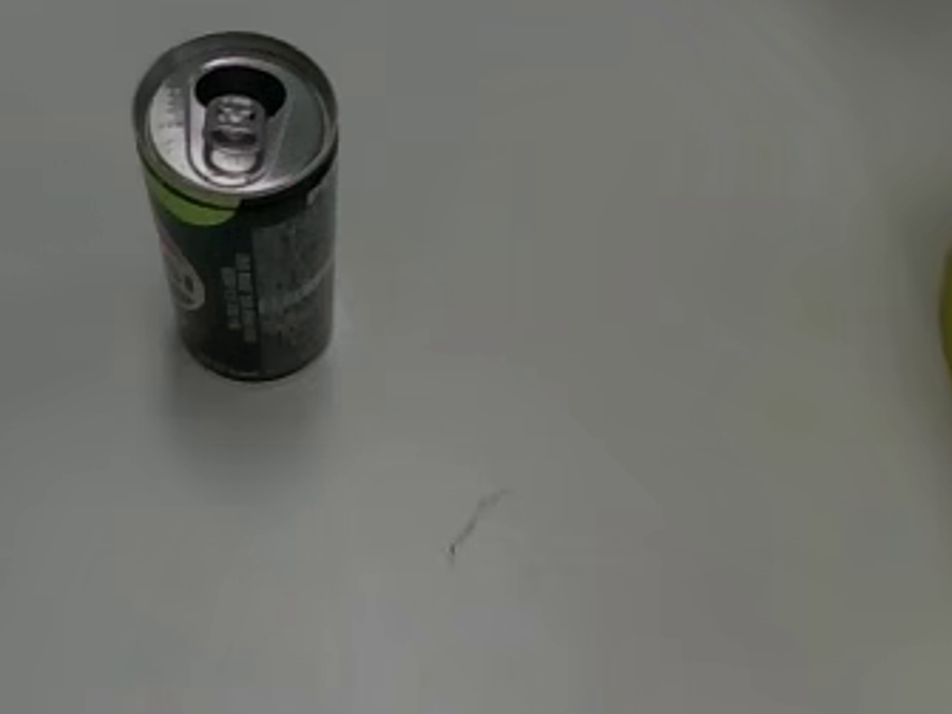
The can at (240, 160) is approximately 4.6 centimeters in width.
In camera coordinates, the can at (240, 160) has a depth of 27.0 centimeters.
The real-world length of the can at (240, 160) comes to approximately 10.1 centimeters.
